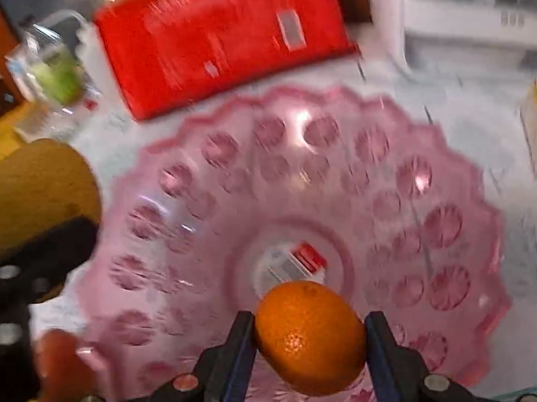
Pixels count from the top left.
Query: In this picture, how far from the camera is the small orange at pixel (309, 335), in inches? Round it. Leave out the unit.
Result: 4
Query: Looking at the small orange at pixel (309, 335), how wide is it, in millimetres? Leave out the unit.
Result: 43
